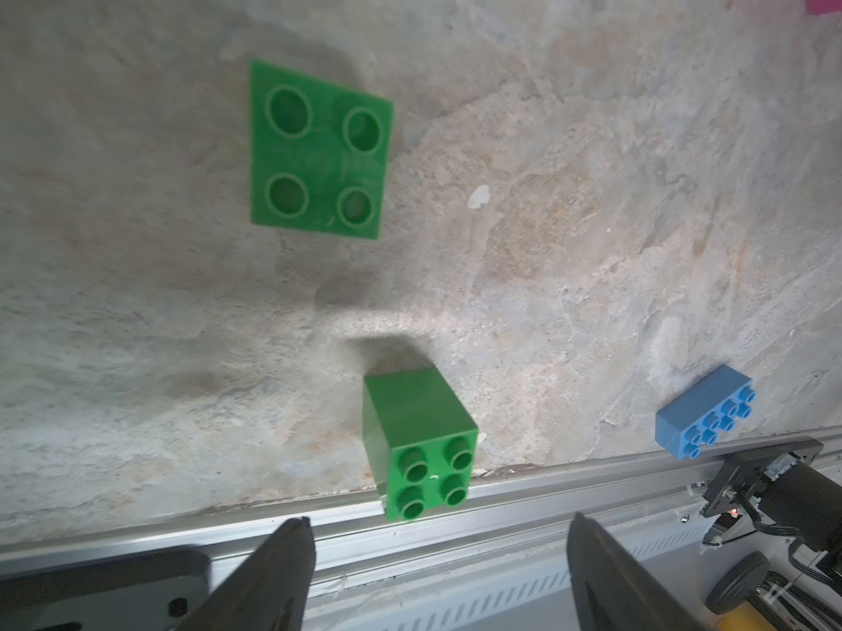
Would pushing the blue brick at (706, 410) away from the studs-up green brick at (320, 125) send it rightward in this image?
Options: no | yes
yes
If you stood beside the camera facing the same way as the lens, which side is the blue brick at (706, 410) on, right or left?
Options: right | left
right
